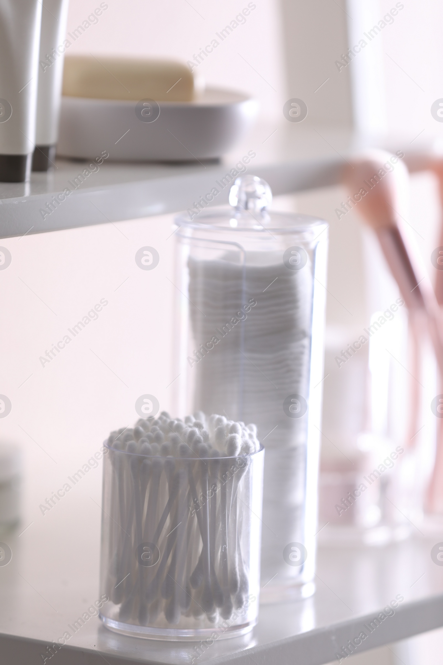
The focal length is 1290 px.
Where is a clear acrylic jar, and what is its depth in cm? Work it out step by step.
Position in the image: (259, 355)
Edge pixels: (236, 182), (295, 594)
Apparent size = √((295 - 236)² + (594 - 182)²) = 416 px
Actual size ≈ 19.6 cm
Depth = focal length · actual size / apparent size = 1290 · 19.6 / 416 = 60.8 cm
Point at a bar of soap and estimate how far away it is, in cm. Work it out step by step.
Position in the image: (127, 79)
Edge pixels: (63, 75), (193, 83)
Apparent size = √((193 - 63)² + (83 - 75)²) = 130 px
Actual size ≈ 6.4 cm
Depth = focal length · actual size / apparent size = 1290 · 6.4 / 130 = 63.5 cm
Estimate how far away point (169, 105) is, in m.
0.610
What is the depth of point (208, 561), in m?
0.537
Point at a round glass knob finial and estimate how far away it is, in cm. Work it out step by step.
Position in the image: (250, 193)
Edge pixels: (229, 192), (272, 195)
Apparent size = √((272 - 229)² + (195 - 192)²) = 43 px
Actual size ≈ 2.0 cm
Depth = focal length · actual size / apparent size = 1290 · 2.0 / 43 = 60.0 cm
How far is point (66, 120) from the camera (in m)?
0.615
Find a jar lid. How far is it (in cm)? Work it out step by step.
Position in the image: (246, 211)
Edge pixels: (178, 215), (327, 224)
Apparent size = √((327 - 178)² + (224 - 215)²) = 149 px
Actual size ≈ 7.1 cm
Depth = focal length · actual size / apparent size = 1290 · 7.1 / 149 = 61.5 cm
